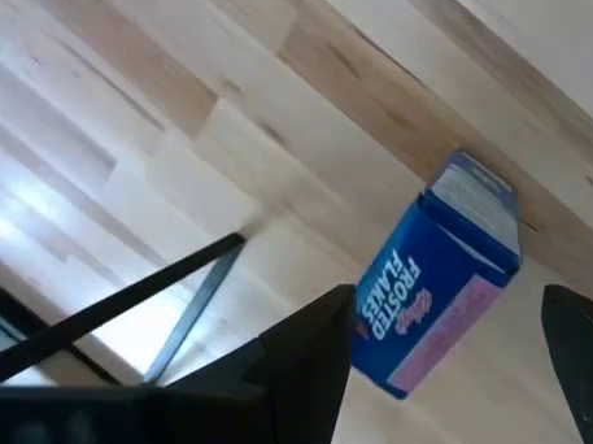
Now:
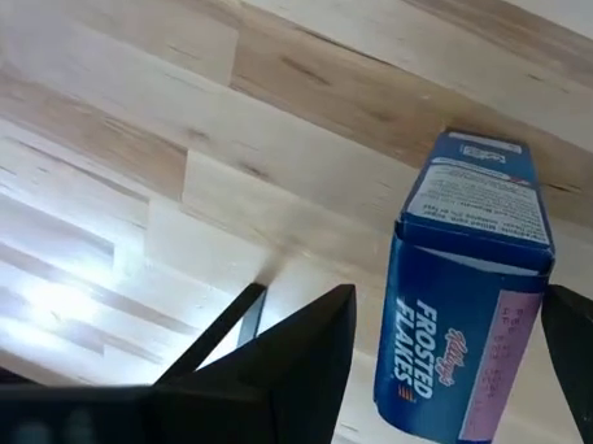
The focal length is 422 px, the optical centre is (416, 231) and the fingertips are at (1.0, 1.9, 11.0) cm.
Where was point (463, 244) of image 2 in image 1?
[461, 230]
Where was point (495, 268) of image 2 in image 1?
[477, 256]
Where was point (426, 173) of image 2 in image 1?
[444, 171]
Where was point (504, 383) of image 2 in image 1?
[443, 347]
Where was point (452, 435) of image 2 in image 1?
[382, 376]
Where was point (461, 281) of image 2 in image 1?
[450, 256]
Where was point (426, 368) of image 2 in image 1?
[390, 313]
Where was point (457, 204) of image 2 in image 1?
[464, 201]
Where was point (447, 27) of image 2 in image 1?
[474, 67]
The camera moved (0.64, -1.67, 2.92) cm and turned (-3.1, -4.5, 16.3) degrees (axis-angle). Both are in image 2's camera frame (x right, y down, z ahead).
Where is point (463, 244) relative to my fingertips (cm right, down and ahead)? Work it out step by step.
Same point in image 1: (461, 230)
Lens distortion: small
With the camera's turn undone = (461, 230) rotated by (3.1, 4.5, -16.3) degrees = (489, 190)
Disparity in y = 190 - 244 = -54 px
Pixels from centre = 190 - 231 = -41 px
Depth = (focal length * move down - pixels from centre * move ahead) / disparity = (422 * (-1.67) - (-41) * 2.92) / (-54) = (-704.74 - (-119.72)) / (-54) = -585.02 / (-54) = 10.8 cm
Right of the camera = (x - centre x) * depth / focal length = (463 - 416) * 10.8 / 422 = 1.2 cm
Down from the camera = (y - centre y) * depth / focal length = (244 - 231) * 10.8 / 422 = 0.3 cm
From the fingertips = (right, down, depth) - fingertips = (1.2, 0.3, 10.8) - (1.0, 1.9, 11.0) = (0.2, -1.6, -0.2) cm
Would the fingertips close on that exact spot? maybe
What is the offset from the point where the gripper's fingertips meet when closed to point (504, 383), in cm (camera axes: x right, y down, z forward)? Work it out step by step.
Same point in image 1: (443, 347)
Lens distortion: small
With the camera's turn undone = (443, 347) rotated by (3.1, 4.5, -16.3) degrees = (504, 307)
Disparity in y = 307 - 383 = -76 px
Pixels from centre = 307 - 231 = 76 px
Depth = (focal length * move down - pixels from centre * move ahead) / disparity = (422 * (-1.67) - 76 * 2.92) / (-76) = (-704.74 - 221.92) / (-76) = -926.66 / (-76) = 12.2 cm
Right of the camera = (x - centre x) * depth / focal length = (504 - 416) * 12.2 / 422 = 2.5 cm
Down from the camera = (y - centre y) * depth / focal length = (383 - 231) * 12.2 / 422 = 4.4 cm
From the fingertips = (right, down, depth) - fingertips = (2.5, 4.4, 12.2) - (1.0, 1.9, 11.0) = (1.5, 2.5, 1.2) cm
Would the fingertips close on that exact spot? no
